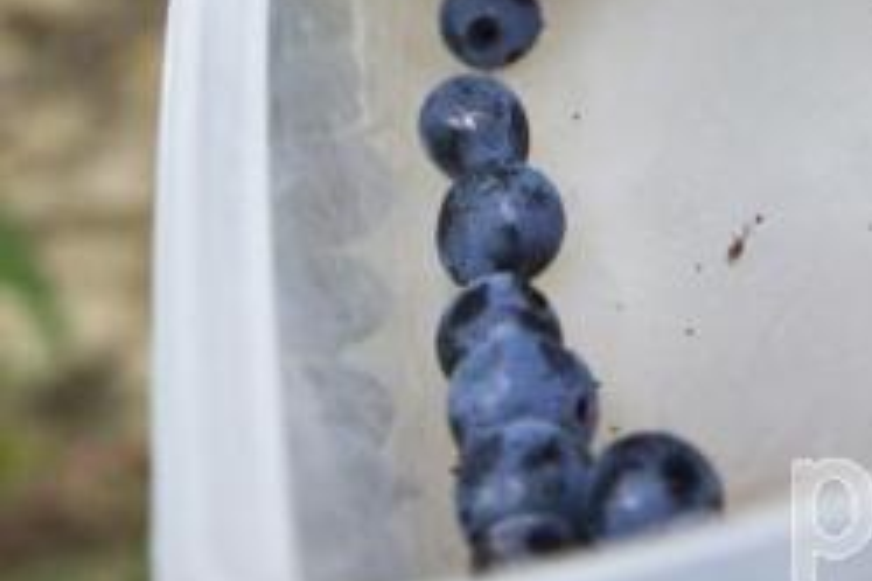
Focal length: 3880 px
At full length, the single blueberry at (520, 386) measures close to 0.014 m.
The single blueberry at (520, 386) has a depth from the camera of 0.380 m.
